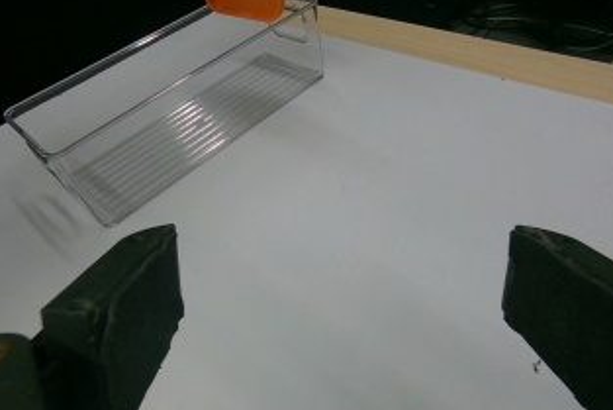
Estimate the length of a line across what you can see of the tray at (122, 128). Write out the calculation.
True span: about 25.2 cm
Edge pixels: (51, 172), (315, 32)
Span in the image = sqrt((315 - 51)^2 + (172 - 32)^2) = 299 px
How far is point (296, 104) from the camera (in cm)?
39.2
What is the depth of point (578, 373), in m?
0.073
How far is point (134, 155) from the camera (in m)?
0.373
